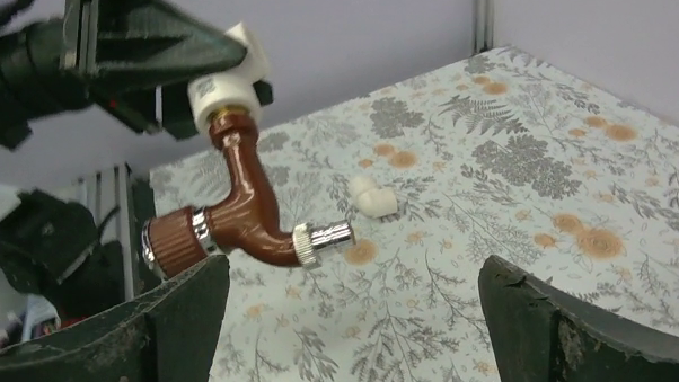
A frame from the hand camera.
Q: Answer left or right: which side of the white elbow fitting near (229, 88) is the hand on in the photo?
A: right
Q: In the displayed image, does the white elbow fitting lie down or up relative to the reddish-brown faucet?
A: up
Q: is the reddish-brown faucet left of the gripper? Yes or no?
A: yes
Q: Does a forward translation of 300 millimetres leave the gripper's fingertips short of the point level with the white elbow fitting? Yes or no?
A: no
